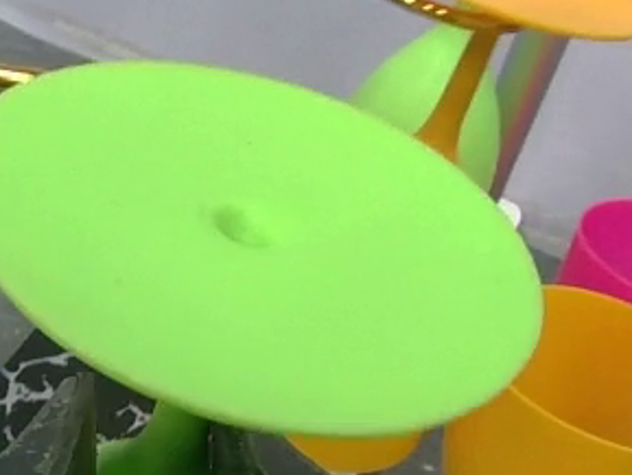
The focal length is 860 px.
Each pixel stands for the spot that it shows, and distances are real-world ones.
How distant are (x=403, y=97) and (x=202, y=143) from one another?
270mm

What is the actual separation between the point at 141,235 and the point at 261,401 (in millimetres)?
28

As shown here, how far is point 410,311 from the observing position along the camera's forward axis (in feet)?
0.342

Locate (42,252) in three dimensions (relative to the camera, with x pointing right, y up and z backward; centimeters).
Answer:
(-3.1, -0.2, -9.5)

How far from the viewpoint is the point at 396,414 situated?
3.53 inches

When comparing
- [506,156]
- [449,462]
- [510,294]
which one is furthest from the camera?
[506,156]

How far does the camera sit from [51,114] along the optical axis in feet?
0.381

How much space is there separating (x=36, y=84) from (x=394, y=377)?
6.7cm

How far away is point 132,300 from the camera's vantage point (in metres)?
0.093

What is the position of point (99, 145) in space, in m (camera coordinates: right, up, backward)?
(-0.029, 0.012, -0.114)

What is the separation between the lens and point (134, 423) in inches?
16.75

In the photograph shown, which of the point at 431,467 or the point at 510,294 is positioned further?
the point at 431,467

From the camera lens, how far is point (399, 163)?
132 mm

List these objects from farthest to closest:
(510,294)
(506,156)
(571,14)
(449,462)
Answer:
1. (506,156)
2. (449,462)
3. (571,14)
4. (510,294)

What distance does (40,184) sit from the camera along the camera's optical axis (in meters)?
0.104

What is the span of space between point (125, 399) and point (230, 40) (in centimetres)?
41.2

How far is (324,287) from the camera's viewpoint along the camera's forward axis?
10.4cm

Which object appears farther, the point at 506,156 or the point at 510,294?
the point at 506,156

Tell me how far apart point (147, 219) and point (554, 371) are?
27.0 cm

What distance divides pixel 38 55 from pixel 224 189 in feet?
2.512

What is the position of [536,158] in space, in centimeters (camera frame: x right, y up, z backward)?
(15.6, 5.5, -66.1)

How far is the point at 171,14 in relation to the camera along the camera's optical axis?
2.562 feet

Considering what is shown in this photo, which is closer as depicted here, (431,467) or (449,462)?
(449,462)
